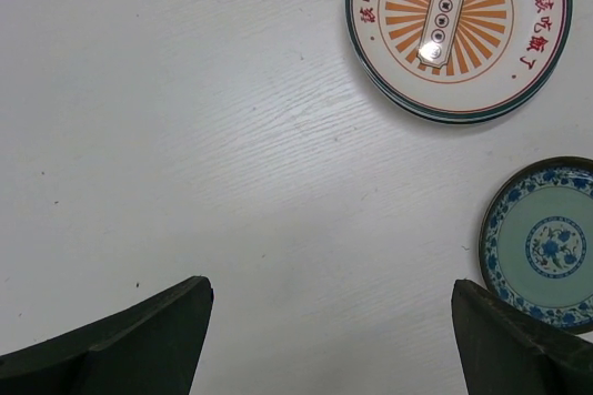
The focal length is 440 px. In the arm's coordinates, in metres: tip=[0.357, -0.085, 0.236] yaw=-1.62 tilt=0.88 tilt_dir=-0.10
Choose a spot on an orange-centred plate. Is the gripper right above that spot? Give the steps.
Orange-centred plate: pixel (459, 36)
Going straight down, the gripper lands at: (325, 257)
Offset right in the image ≈ 0.106 m
Offset up in the image ≈ 0.180 m
Image right, in the arm's axes = (cos(yaw), sin(yaw)) = (cos(-1.62), sin(-1.62)) = (-0.049, -0.999)
Image up, in the arm's axes = (-sin(yaw), cos(yaw)) = (0.999, -0.049)
Move = offset right × image right + offset up × image up = 0.106 × (-0.049, -0.999) + 0.180 × (0.999, -0.049) = (0.175, -0.115) m
New position = tip + move = (0.357, -0.085) + (0.175, -0.115) = (0.532, -0.200) m
Distance to move = √(0.175² + (-0.115)²) = 0.209 m
Lined up (within 0.02 m)? 0.209 ≥ 0.02, so no
